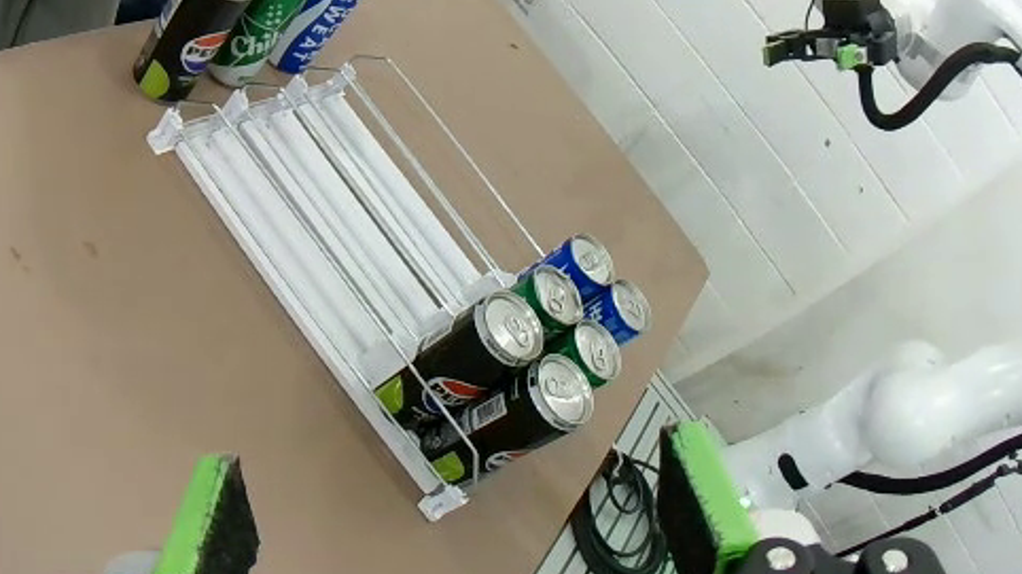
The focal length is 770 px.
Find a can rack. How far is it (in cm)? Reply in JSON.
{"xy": [365, 263], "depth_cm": 66.0}
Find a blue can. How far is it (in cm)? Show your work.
Pixel: (620, 308)
Edges: (604, 291), (635, 337)
Size in the image = √((635 − 604)² + (337 − 291)²) = 55 px
Actual size ≈ 4.7 cm
Depth = focal length × actual size / size in the image = 770 × 4.7 / 55 = 65.8 cm
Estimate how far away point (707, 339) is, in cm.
221.9
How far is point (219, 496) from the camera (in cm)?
12.7
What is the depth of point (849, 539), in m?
2.064
